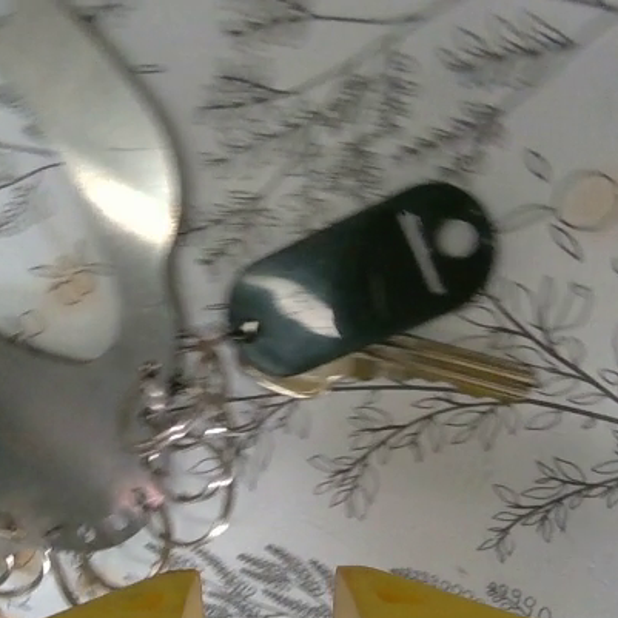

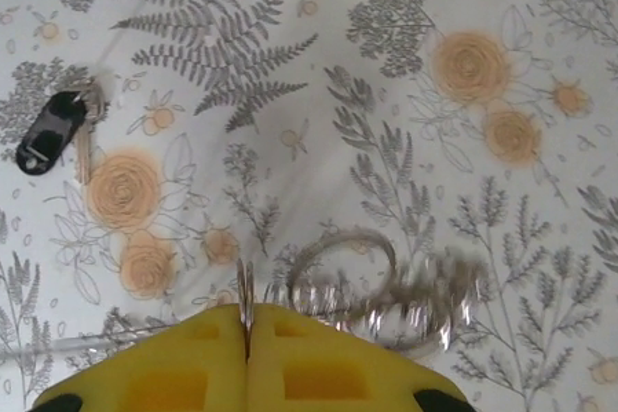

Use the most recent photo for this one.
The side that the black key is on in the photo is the left.
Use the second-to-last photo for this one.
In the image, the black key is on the right.
